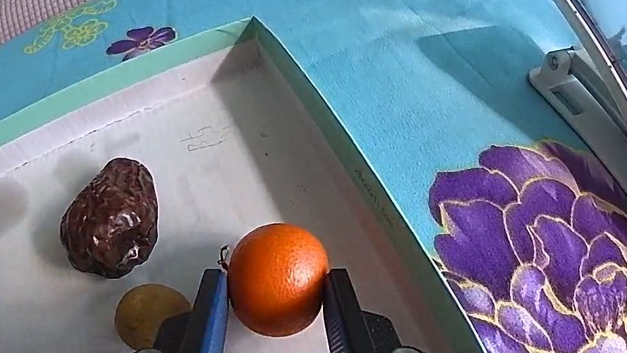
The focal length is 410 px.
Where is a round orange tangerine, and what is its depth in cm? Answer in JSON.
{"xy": [278, 289], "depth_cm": 11.4}
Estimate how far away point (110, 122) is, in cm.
21.2
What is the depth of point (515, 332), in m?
0.12
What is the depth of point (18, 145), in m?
0.20
